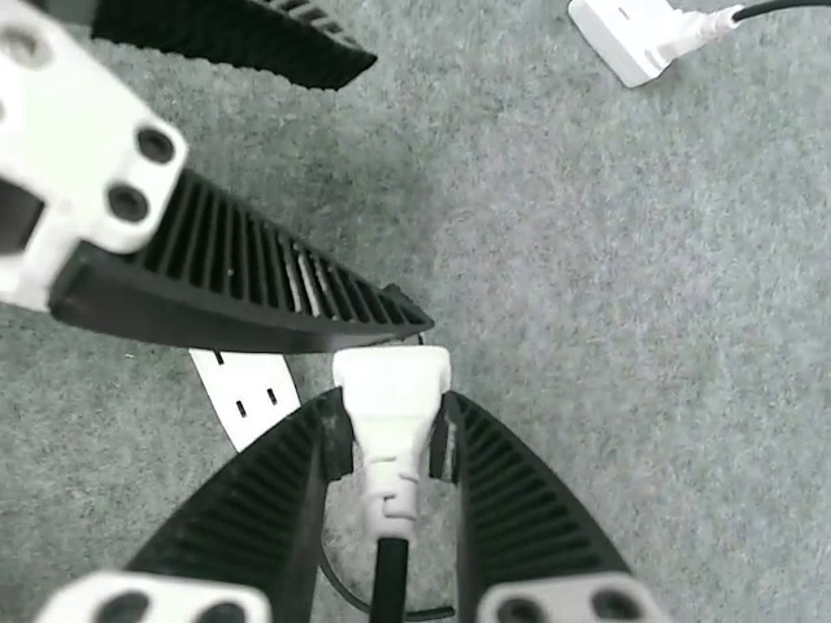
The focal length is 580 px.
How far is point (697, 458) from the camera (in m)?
0.32
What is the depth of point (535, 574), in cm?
7.9
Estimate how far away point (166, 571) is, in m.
0.07
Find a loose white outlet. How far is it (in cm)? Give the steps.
Position in the image: (247, 395)
Edges: (212, 401), (287, 367)
Size in pixels = sqrt((287 - 212)^2 + (401 - 367)^2) = 82 px
True size ≈ 2.9 cm
Depth = focal length * true size / size in pixels = 580 * 2.9 / 82 = 20.5 cm
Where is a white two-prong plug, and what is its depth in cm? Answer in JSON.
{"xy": [390, 412], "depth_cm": 11.3}
